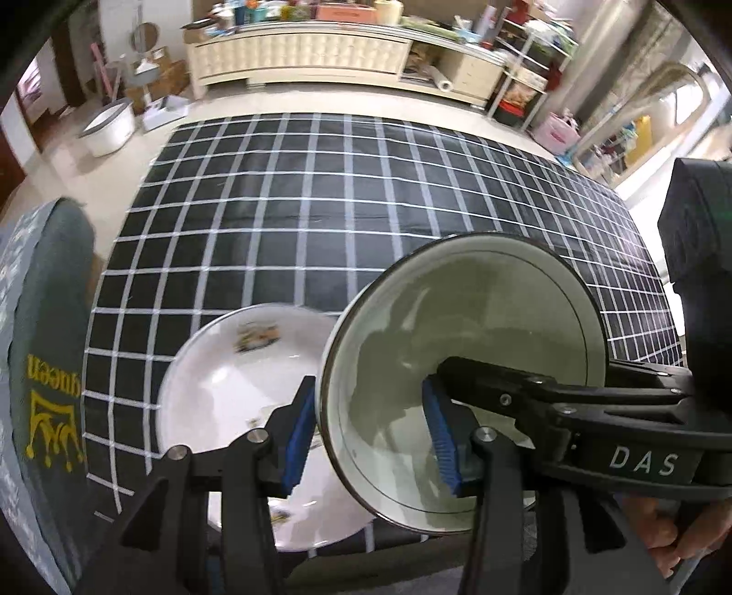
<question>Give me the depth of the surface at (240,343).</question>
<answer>196 millimetres</answer>
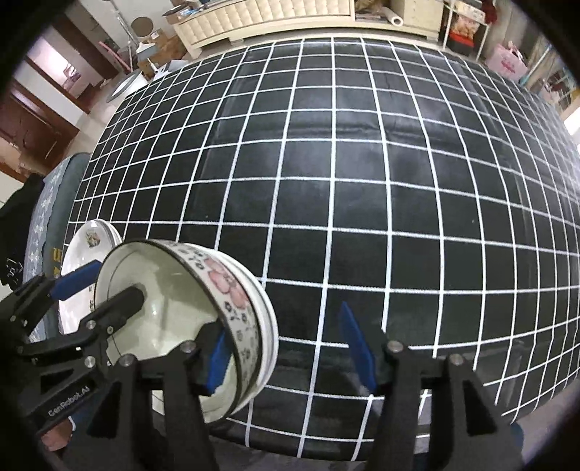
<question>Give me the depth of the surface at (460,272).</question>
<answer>151 millimetres</answer>
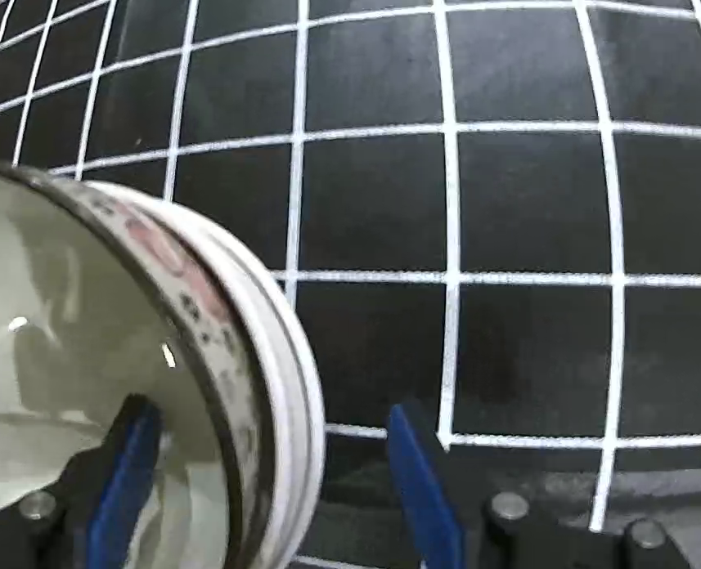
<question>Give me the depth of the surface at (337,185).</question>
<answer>160 millimetres</answer>
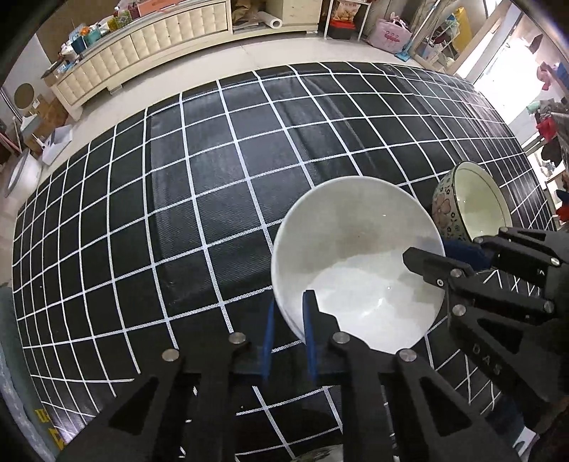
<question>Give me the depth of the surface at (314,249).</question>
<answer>143 millimetres</answer>
